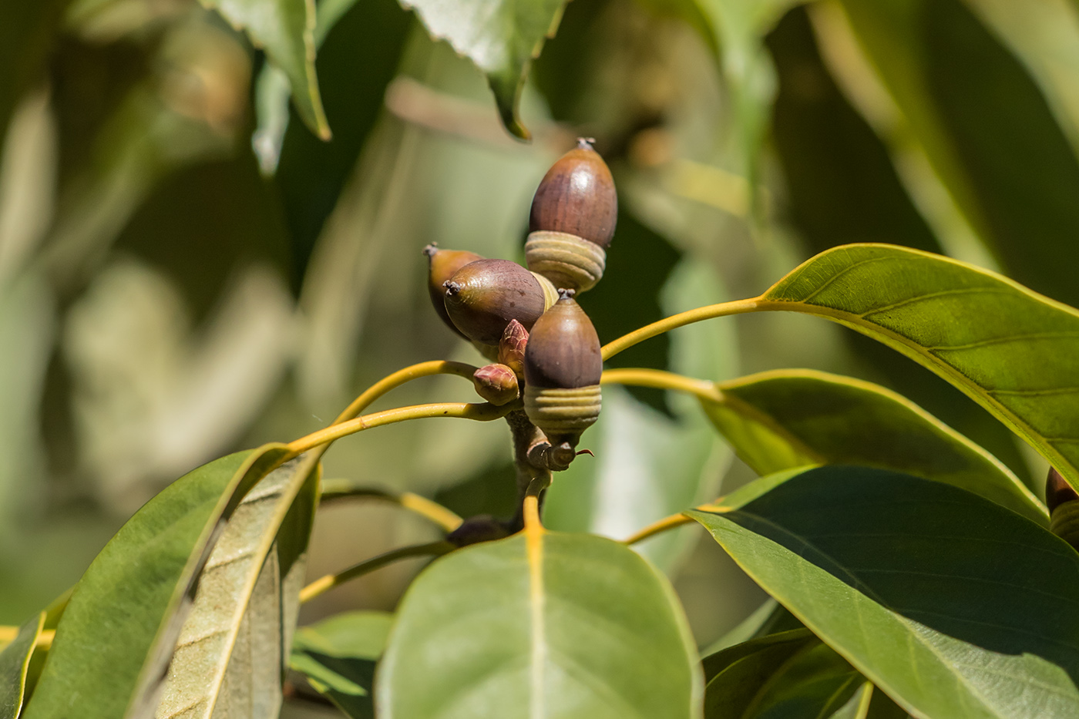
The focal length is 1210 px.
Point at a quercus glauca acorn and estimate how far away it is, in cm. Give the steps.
Location: (561, 378)
Endpoints: (559, 468), (566, 290)
Span in the image = sqrt((566 - 559)**2 + (468 - 290)**2) = 178 px
Physical span ~ 2.3 cm
Distance = focal length * physical span / span in the image = 1210 * 2.3 / 178 = 15.6 cm
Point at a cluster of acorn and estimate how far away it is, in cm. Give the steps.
Location: (537, 304)
Endpoints: (553, 465), (583, 139)
Span in the image = sqrt((583 - 553)**2 + (465 - 139)**2) = 327 px
Physical span ~ 4.5 cm
Distance = focal length * physical span / span in the image = 1210 * 4.5 / 327 = 16.7 cm
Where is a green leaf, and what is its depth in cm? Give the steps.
Location: (855, 434)
Endpoints: (703, 401), (1039, 502)
Span in the image = sqrt((1039 - 703)**2 + (502 - 401)**2) = 351 px
Physical span ~ 5.8 cm
Distance = focal length * physical span / span in the image = 1210 * 5.8 / 351 = 20.0 cm
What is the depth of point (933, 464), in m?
0.191
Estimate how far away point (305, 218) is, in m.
0.269
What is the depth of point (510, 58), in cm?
20.7
